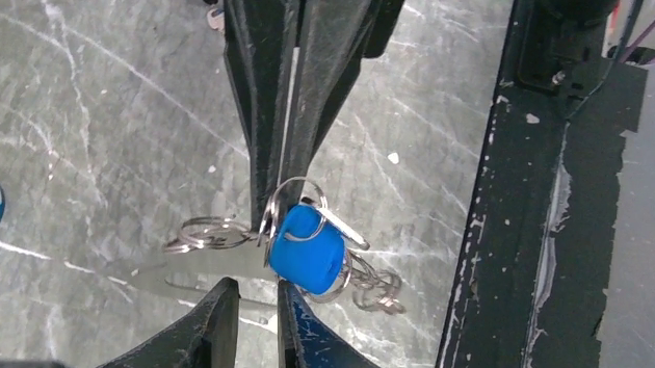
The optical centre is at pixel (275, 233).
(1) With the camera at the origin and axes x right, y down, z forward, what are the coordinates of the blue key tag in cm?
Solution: [0.8, 0.8, 12.8]
